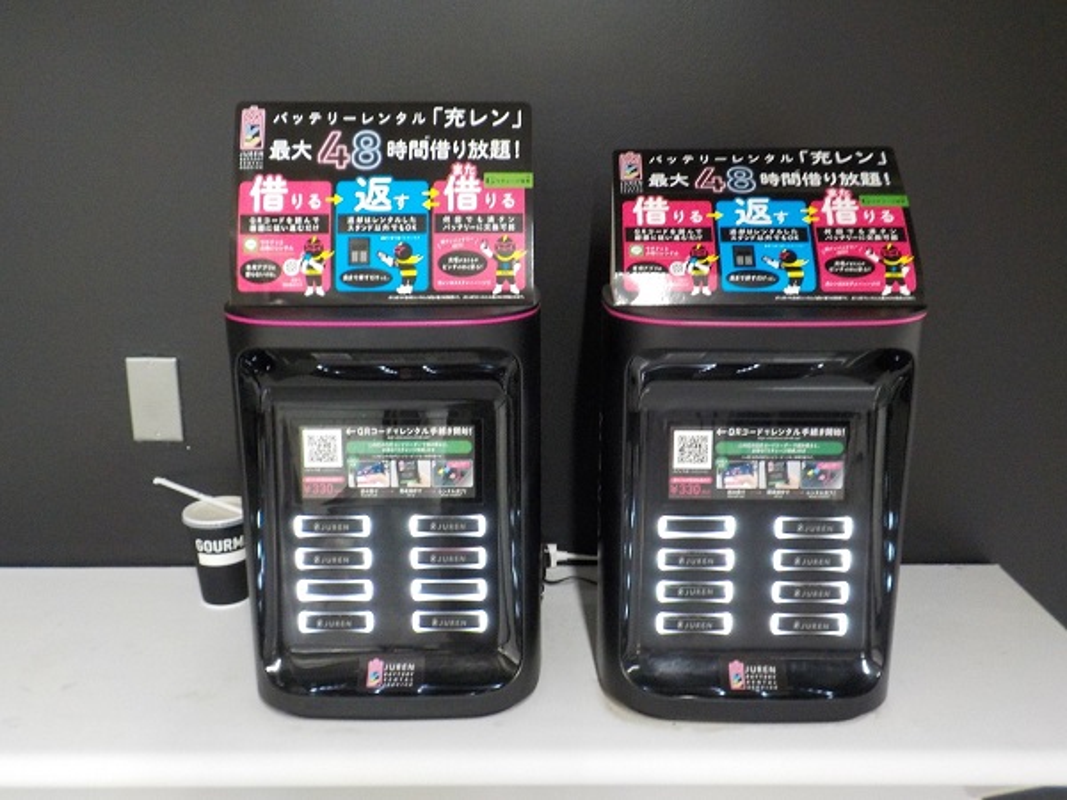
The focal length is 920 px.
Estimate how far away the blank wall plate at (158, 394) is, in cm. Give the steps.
Opposite edges: (151, 356), (158, 442)
Actual span ≈ 12.1 cm
Apparent span = √((158 - 151)² + (442 - 356)²) = 86 px
Depth = focal length · actual span / apparent span = 920 · 12.1 / 86 = 129.4 cm
